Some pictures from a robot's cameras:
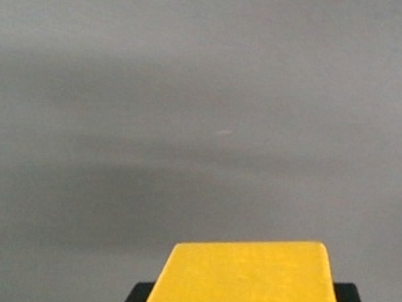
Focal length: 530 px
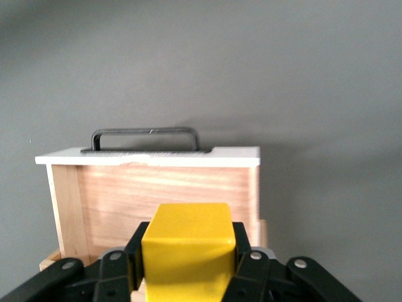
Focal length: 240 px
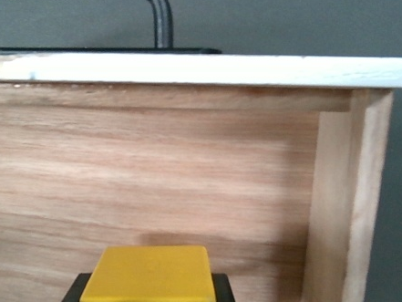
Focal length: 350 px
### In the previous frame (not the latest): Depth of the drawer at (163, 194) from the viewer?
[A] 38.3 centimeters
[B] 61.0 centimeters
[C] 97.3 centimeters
[A]

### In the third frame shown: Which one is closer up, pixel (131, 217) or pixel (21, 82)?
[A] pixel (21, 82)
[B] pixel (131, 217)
[A]

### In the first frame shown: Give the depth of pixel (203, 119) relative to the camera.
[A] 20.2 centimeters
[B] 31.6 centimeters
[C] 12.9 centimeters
[B]

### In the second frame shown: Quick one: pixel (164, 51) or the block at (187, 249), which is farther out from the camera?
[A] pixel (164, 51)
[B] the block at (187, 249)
[A]

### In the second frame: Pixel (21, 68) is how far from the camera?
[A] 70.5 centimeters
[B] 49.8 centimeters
[B]

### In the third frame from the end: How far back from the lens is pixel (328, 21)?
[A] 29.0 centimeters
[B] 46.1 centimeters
[A]

